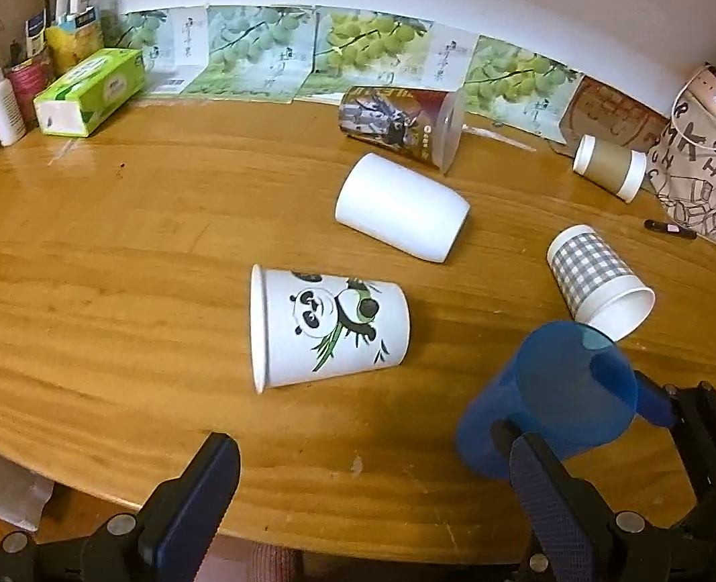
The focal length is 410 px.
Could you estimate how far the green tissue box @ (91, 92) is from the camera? About 35.7 cm
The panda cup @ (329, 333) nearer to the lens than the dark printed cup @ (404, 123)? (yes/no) Yes
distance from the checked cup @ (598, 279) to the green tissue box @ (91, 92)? About 54.1 cm
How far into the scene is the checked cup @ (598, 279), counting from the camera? About 28.1 cm
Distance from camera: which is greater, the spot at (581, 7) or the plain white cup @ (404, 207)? The spot at (581, 7)
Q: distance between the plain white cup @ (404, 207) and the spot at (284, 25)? About 36.7 cm
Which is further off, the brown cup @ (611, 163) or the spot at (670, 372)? The brown cup @ (611, 163)
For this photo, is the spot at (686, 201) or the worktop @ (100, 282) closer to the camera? The worktop @ (100, 282)
